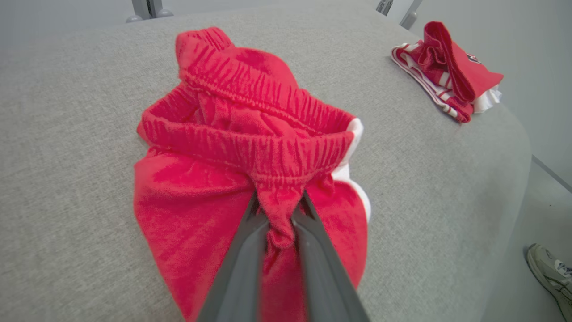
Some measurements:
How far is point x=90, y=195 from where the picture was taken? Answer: 5 inches
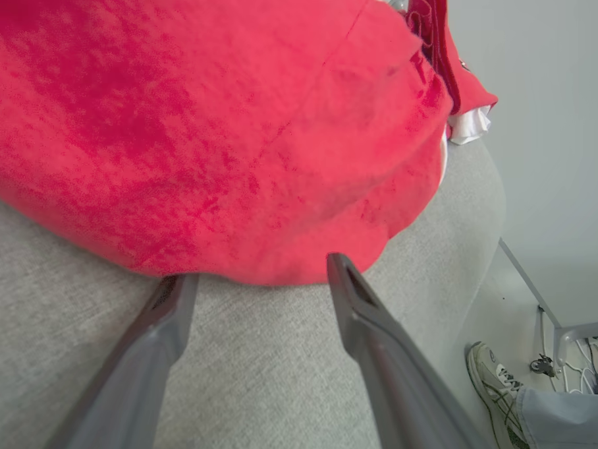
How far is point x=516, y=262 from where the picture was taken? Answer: 35 inches
